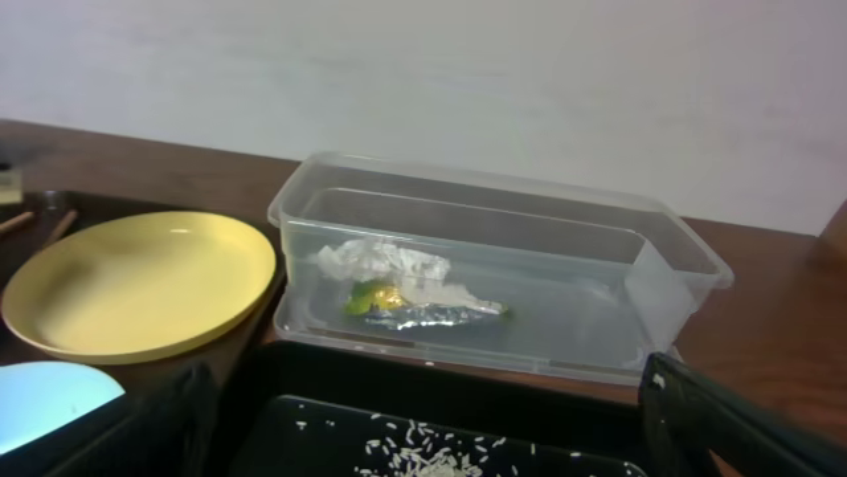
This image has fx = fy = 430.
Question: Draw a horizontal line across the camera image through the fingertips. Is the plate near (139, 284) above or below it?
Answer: above

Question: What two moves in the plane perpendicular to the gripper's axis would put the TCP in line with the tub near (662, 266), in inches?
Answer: right by 7.8 in, down by 3.9 in

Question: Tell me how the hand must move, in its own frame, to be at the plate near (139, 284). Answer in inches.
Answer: left by 9.1 in, down by 4.3 in, forward by 9.0 in

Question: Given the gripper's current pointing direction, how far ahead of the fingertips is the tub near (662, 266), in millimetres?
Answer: about 240 mm

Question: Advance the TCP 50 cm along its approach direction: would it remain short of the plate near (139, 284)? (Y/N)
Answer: N

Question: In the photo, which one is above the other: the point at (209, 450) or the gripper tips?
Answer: the gripper tips

